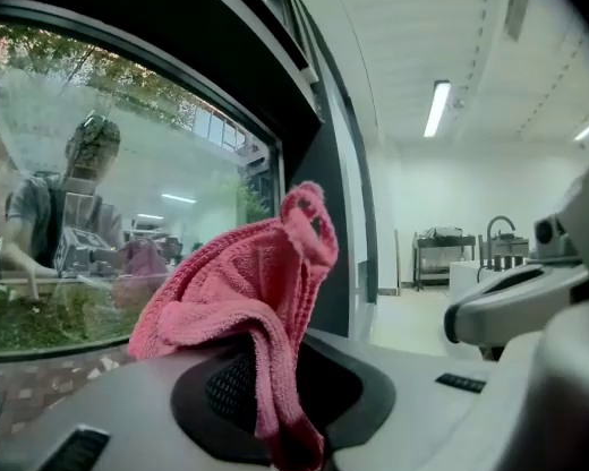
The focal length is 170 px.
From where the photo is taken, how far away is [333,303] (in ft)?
0.761

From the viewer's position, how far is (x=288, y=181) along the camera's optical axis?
0.282 metres

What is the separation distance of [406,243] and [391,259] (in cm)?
47.4

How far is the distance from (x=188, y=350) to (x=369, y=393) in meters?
0.072

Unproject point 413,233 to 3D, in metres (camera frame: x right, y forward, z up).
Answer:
(2.027, 2.637, 0.050)

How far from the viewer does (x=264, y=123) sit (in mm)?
240

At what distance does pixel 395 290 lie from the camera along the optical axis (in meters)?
2.377

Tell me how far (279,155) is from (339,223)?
161mm

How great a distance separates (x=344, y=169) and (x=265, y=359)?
255mm

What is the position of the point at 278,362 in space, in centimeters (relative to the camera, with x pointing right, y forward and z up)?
(-0.6, 6.5, -5.8)

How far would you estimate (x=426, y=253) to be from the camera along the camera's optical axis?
2501 mm

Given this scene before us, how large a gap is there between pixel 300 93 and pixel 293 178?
127 mm

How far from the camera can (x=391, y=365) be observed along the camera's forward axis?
1.98 inches

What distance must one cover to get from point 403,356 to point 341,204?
20.5cm

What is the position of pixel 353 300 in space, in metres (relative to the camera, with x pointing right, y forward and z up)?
(0.085, 0.228, -0.091)

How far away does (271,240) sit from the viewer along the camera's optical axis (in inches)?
3.39

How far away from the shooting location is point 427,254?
249.5 cm

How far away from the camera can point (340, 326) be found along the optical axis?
223mm
